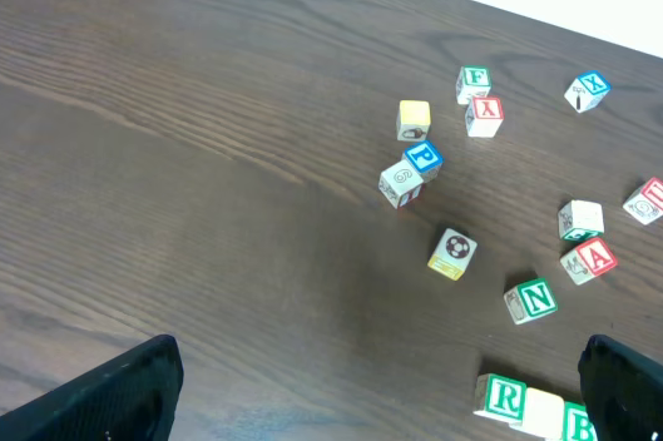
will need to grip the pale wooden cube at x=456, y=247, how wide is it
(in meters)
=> 0.029 m.
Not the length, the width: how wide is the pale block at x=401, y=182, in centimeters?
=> 3.7 cm.
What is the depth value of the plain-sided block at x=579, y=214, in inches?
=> 15.1 in.
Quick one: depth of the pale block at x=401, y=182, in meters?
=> 0.380 m.
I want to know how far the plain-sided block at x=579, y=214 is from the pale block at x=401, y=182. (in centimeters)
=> 17.1 cm.
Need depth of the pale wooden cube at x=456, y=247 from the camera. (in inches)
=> 14.0 in.
